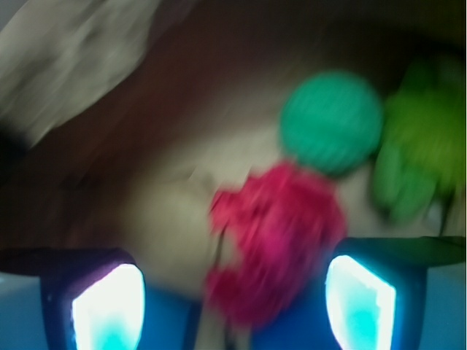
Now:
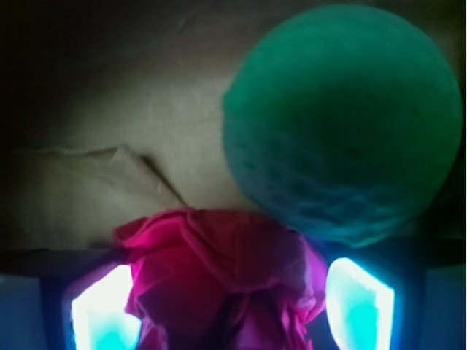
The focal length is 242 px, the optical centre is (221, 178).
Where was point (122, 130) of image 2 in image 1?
[186, 168]
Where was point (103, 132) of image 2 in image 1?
[176, 170]
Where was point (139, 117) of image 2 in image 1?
[194, 161]
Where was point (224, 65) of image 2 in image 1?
[232, 135]
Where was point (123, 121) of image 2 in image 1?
[186, 164]
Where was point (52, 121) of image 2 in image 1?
[148, 166]
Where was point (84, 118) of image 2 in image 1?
[166, 164]
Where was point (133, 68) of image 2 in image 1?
[190, 139]
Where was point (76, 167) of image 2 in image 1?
[162, 188]
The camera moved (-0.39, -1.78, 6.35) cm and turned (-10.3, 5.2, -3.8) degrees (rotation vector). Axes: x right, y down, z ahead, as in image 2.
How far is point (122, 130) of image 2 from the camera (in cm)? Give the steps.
Same point in image 1: (186, 168)
Lens distortion: small
Without the rotation = (186, 168) rotated by (10.3, -5.2, 3.8) degrees = (164, 120)
Parallax in x = 164 - 122 = 42 px
Pixels from centre = 164 - 221 = -57 px
Depth = (focal length * move right - pixels from centre * move ahead) / parallax = (242 * (-0.39) - (-57) * 6.35) / 42 = (-94.38 - (-361.95)) / 42 = 267.57 / 42 = 6.4 cm
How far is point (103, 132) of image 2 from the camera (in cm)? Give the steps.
Same point in image 1: (176, 170)
Lens distortion: small
Without the rotation = (176, 170) rotated by (10.3, -5.2, 3.8) degrees = (154, 121)
Parallax in x = 154 - 103 = 51 px
Pixels from centre = 154 - 221 = -67 px
Depth = (focal length * move right - pixels from centre * move ahead) / parallax = (242 * (-0.39) - (-67) * 6.35) / 51 = (-94.38 - (-425.45)) / 51 = 331.07 / 51 = 6.5 cm
